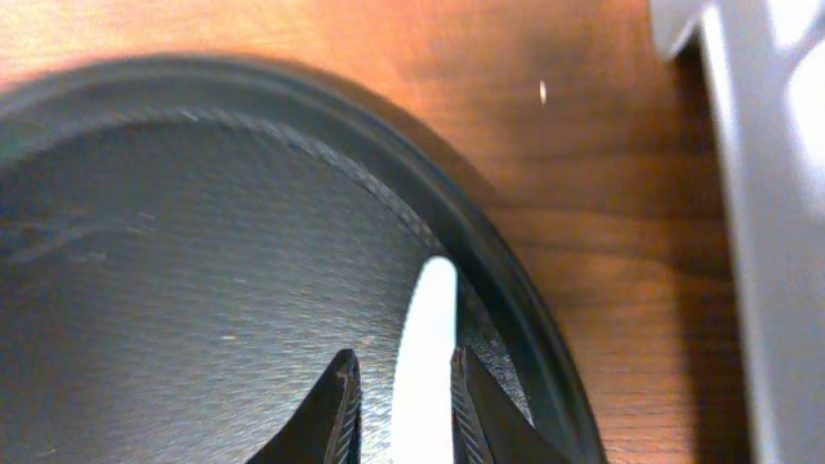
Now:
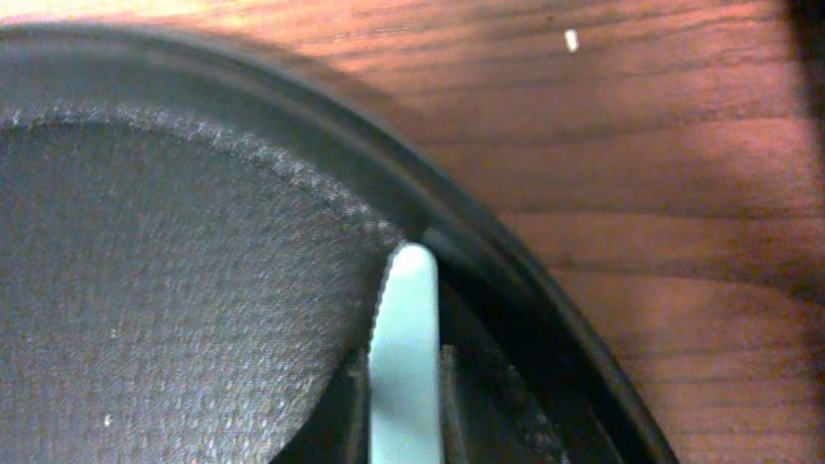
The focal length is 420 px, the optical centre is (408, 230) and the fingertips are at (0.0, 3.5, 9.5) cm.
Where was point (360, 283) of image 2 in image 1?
[412, 279]
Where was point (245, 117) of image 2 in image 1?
[350, 144]
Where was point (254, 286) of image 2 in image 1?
[344, 267]
